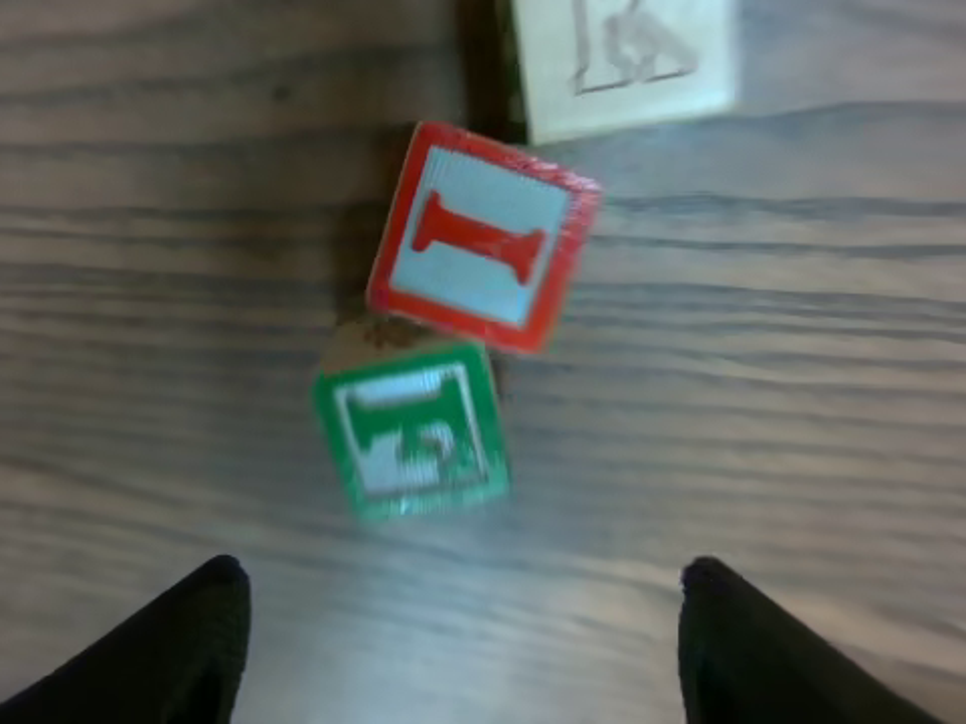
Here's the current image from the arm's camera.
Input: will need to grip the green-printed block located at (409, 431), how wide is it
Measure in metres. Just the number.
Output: 0.029
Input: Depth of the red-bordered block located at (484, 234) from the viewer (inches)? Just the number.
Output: 3.9
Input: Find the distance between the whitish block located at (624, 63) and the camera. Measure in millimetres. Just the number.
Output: 92
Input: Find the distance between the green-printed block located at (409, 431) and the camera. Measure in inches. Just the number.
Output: 4.4
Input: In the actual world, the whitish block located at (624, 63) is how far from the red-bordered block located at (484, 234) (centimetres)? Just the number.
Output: 3.1
